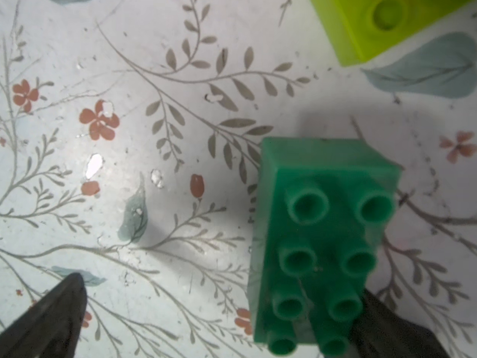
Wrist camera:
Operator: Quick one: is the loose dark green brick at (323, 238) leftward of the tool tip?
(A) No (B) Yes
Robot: (A) No
